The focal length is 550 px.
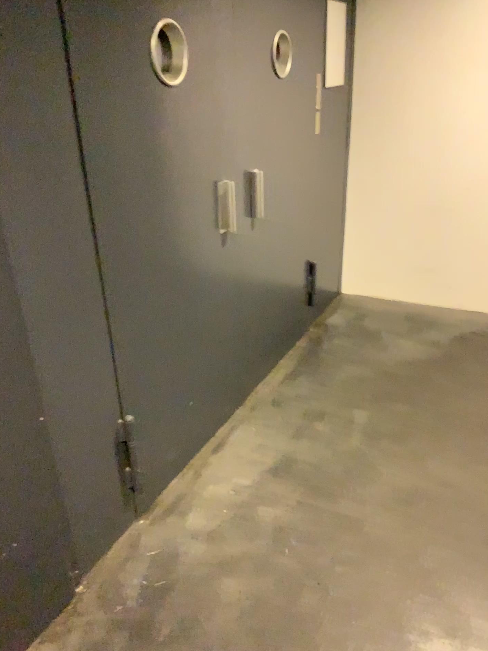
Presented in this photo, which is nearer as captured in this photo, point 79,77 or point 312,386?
point 79,77

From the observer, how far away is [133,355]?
1.87m

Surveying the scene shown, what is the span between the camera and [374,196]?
3.61m

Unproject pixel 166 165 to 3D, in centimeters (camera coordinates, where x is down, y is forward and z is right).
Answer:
(-54, 185, -26)

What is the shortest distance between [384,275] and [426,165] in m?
0.78

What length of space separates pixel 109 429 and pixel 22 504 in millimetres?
406

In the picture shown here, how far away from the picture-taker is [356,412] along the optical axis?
2.62 m

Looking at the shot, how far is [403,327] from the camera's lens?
3.43 meters

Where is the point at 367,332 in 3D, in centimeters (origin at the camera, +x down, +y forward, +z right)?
(4, 339, 76)

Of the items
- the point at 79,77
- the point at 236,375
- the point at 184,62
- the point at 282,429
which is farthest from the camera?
the point at 236,375

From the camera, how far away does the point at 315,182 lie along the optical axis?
3.23 m

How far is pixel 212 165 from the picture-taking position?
212 centimetres

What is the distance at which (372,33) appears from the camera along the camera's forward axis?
10.6 ft

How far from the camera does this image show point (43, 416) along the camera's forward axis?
152cm

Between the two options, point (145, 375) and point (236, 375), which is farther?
point (236, 375)

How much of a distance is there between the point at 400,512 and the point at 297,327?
4.98ft

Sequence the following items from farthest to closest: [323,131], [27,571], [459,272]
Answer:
[459,272], [323,131], [27,571]

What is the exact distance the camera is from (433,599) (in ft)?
5.56

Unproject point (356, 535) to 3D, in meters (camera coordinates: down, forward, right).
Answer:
(0.73, 1.93, 0.39)

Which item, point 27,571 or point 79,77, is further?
point 27,571

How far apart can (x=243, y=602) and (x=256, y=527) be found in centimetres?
31

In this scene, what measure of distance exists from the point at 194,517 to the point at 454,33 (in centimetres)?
288

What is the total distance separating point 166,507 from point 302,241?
1.74 m
